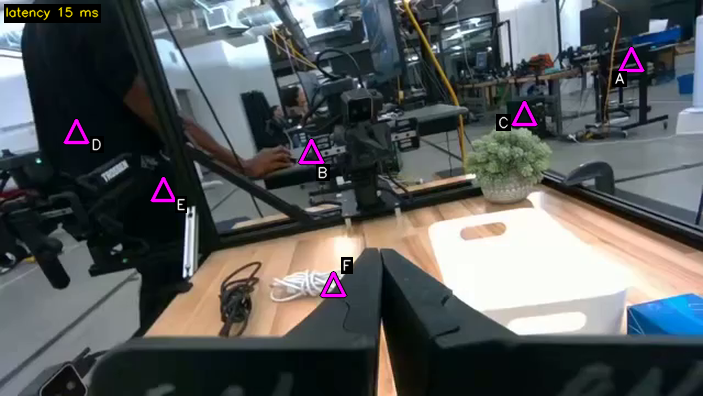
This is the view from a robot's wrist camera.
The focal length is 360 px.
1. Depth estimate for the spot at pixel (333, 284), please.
0.49 metres
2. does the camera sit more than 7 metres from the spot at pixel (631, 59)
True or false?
False
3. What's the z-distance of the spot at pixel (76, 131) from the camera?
0.77 metres
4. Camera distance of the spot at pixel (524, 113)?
5.26 metres
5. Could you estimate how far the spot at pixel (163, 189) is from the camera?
0.86 metres
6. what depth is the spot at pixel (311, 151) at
0.61 metres
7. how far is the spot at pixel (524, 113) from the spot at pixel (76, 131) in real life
5.64 metres
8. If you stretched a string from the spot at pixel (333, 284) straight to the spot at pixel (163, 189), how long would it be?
0.59 metres
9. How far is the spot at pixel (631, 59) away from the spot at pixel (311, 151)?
5.32 metres
